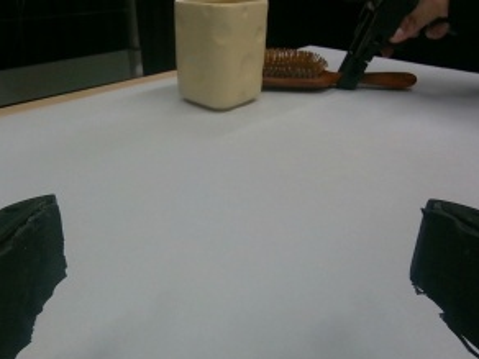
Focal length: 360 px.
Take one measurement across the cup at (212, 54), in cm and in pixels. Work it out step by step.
Physical size ≈ 9.9 cm
Endpoints: (176, 54), (263, 54)
Size in pixels = 263 - 176 = 87 px
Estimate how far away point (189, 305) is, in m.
0.18
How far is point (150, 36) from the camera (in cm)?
184.0
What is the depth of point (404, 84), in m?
0.47
